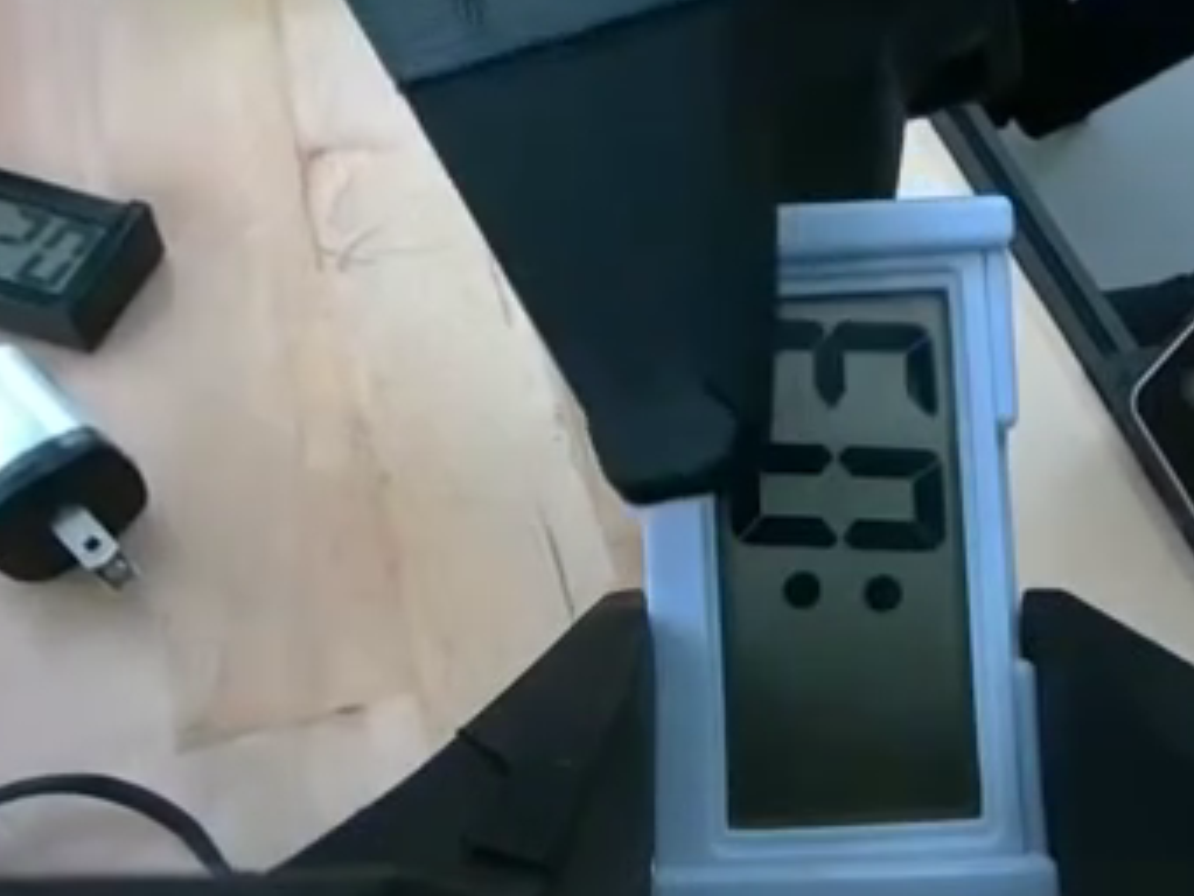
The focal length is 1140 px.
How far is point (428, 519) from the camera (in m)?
0.245
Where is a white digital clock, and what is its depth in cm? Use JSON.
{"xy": [845, 694], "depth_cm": 9.5}
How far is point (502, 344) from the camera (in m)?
0.275
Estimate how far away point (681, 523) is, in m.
0.097
